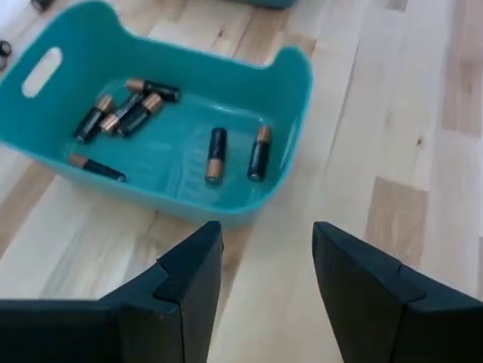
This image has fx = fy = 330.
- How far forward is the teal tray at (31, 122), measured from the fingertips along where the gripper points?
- 15.5 centimetres.
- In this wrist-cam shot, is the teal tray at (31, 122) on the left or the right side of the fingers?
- Left.
